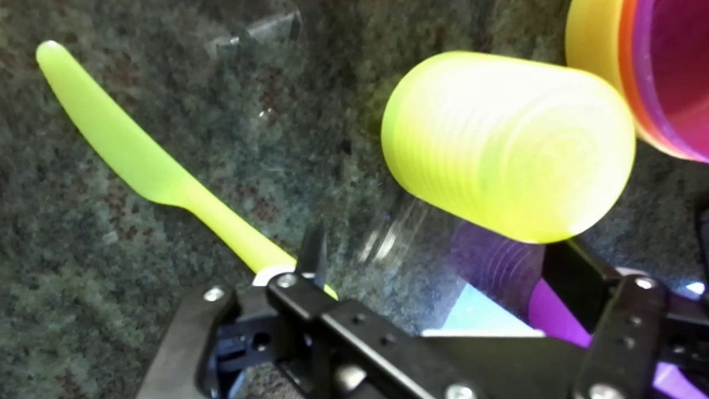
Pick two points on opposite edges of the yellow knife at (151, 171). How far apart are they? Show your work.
Actual size ≈ 2.3 cm
Endpoints: (134, 191), (168, 153)
Apparent size = √((168 − 134)² + (191 − 153)²) = 51 px
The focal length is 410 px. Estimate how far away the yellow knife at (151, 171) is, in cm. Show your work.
Depth = focal length × actual size ÷ apparent size = 410 × 2.3 ÷ 51 = 18.5 cm
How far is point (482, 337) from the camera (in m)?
0.096
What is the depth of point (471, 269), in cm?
23.2
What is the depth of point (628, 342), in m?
0.084
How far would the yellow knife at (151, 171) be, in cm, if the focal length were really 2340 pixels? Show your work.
Depth = focal length × actual size ÷ apparent size = 2340 × 2.3 ÷ 51 = 105.5 cm
